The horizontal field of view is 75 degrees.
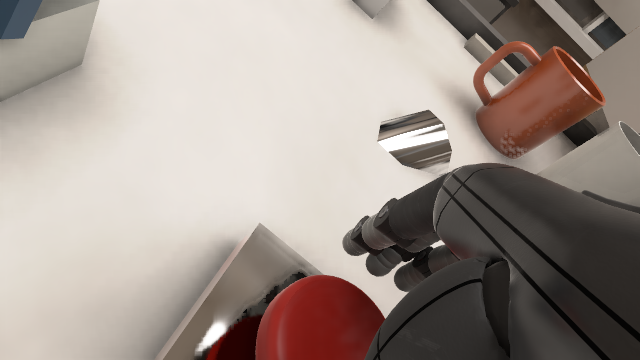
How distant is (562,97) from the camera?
397mm

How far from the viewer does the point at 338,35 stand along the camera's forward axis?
0.39 m

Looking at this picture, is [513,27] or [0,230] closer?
[0,230]

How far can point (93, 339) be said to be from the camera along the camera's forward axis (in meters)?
0.15

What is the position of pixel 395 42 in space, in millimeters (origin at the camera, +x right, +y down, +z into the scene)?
(82, -149, 457)

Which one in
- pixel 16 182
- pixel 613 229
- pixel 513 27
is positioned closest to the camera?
pixel 613 229

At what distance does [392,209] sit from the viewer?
14.5 cm

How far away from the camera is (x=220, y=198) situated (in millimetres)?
213

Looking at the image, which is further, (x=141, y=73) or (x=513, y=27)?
(x=513, y=27)

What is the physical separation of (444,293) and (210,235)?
0.472 feet

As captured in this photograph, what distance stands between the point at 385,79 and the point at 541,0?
242.7 centimetres

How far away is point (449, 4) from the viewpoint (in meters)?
0.60

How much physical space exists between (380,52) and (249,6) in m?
0.15

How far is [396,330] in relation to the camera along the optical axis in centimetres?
7.9

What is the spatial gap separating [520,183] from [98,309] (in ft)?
0.48

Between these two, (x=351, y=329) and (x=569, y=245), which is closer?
(x=569, y=245)

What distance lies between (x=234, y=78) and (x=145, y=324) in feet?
0.53

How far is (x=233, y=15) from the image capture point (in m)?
0.31

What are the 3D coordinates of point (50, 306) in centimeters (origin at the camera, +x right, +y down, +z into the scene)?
(-9.4, 4.4, 14.7)

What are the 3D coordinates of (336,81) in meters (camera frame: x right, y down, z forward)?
(0.013, -0.080, 0.341)

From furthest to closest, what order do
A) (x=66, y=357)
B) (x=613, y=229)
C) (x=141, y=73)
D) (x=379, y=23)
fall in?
(x=379, y=23) → (x=141, y=73) → (x=66, y=357) → (x=613, y=229)

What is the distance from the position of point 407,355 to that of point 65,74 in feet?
0.66

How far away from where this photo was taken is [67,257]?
15.8cm
